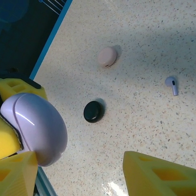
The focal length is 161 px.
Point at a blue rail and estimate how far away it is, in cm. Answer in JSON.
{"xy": [48, 44], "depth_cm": 68.2}
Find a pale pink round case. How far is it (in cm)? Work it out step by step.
Pixel: (106, 57)
Opposite edges: (99, 65), (115, 49)
Size in pixels = √((115 - 99)² + (65 - 49)²) = 23 px
Physical size ≈ 5.0 cm
Distance = focal length × physical size / size in pixels = 161 × 5.0 / 23 = 35.0 cm
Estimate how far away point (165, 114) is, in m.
0.255
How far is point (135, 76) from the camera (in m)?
0.317
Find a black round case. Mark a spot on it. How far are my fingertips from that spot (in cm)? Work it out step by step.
Where the fingertips would meet: pixel (80, 158), depth ≈ 9.3 cm
Black round case: pixel (92, 111), depth ≈ 34.2 cm
Ahead = object depth - fingertip depth = 34.2 - 9.3 = 24.9 cm
Right of the fingertips ≈ 3.1 cm
Down from the fingertips ≈ -0.9 cm
Total distance = √(ahead² + right² + down²) = √(24.9² + 3.1² + (-0.9)²) = 25.1 cm
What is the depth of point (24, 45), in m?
0.672
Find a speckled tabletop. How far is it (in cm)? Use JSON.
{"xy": [151, 135], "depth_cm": 25.9}
